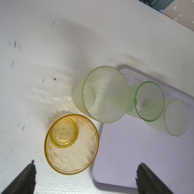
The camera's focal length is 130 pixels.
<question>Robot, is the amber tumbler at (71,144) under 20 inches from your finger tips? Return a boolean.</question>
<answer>true</answer>
